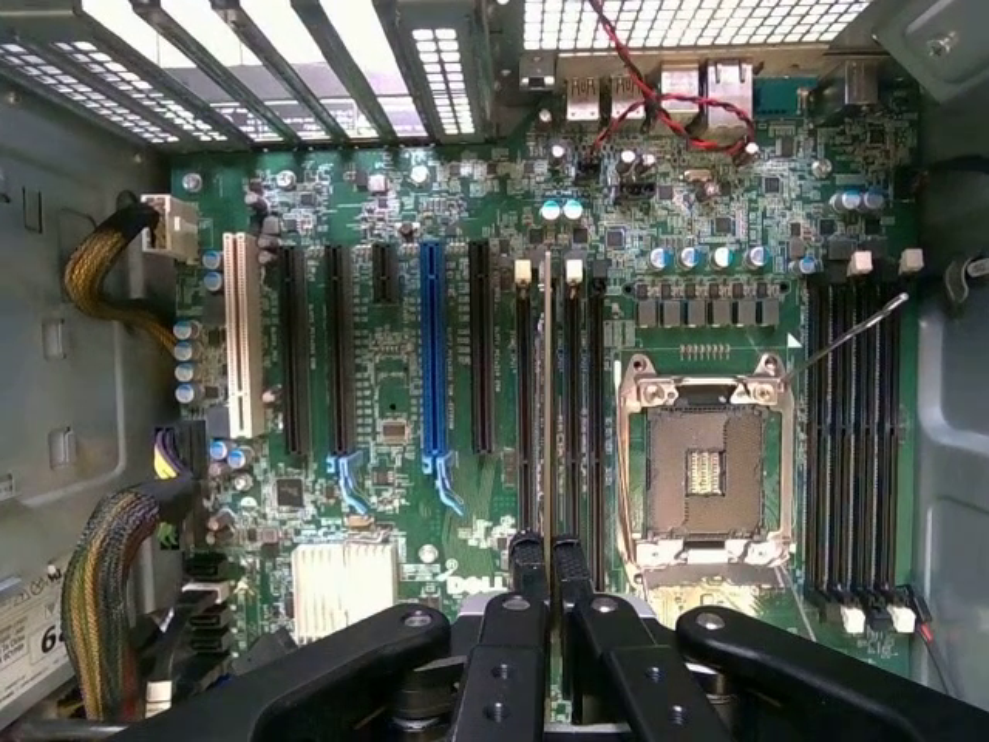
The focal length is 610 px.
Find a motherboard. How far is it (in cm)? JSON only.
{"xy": [448, 348], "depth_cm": 26.4}
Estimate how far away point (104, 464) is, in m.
0.232
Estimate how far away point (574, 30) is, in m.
0.206
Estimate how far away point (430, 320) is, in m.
0.259
